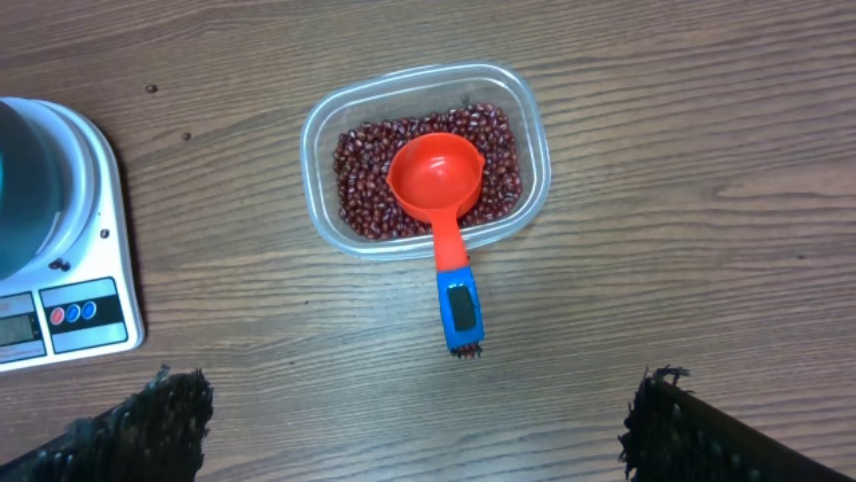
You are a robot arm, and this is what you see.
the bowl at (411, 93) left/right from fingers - 11 millimetres to the left
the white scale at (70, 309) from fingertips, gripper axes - 294 millimetres to the left; 130 millimetres down; 225 millimetres forward
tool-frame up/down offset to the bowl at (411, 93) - 39 millimetres up
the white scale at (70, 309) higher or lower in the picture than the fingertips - higher
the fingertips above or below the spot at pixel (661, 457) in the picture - above
